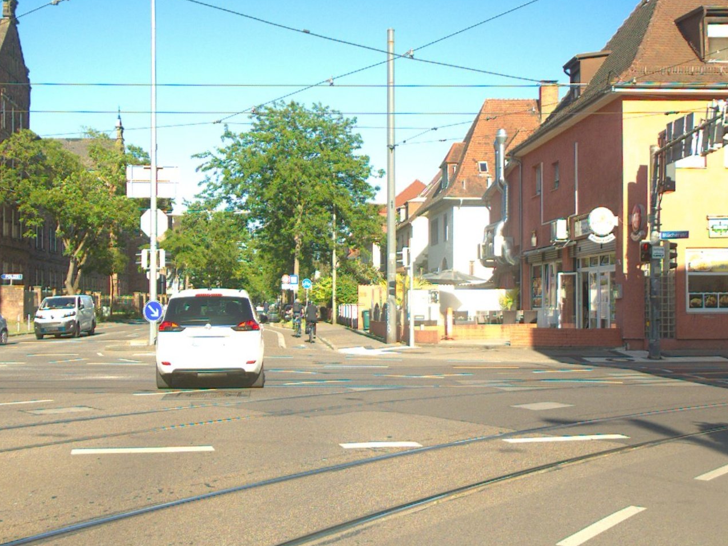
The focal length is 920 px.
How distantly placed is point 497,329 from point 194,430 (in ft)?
79.0

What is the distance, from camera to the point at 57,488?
724 cm

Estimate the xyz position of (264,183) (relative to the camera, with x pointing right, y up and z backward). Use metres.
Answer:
(-7.03, 6.02, -64.96)

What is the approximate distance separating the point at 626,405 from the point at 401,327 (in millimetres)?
20077

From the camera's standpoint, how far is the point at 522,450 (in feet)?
31.2

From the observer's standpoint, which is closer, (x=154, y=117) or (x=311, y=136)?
(x=154, y=117)

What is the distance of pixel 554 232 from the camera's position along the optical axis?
33.6 meters

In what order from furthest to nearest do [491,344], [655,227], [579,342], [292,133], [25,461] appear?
1. [292,133]
2. [491,344]
3. [579,342]
4. [655,227]
5. [25,461]

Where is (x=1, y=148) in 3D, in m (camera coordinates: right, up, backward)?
(-25.37, 8.37, -63.72)

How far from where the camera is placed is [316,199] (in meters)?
62.6

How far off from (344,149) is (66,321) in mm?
29841

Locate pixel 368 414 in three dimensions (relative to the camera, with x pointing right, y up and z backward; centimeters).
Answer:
(6, -179, -1226)

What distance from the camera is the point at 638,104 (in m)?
28.3

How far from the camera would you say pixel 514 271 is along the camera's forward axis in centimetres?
4056

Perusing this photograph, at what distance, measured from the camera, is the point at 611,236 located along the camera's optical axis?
93.5 ft

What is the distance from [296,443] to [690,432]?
187 inches

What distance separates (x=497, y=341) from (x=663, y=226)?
699 centimetres

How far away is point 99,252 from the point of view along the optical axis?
73.0 m

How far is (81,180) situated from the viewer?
217 ft

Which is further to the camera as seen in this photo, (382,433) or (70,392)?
(70,392)

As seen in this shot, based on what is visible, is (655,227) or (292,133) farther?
(292,133)

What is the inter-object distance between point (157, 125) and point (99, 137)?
3927 cm

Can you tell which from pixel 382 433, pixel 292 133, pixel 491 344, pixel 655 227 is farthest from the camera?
pixel 292 133
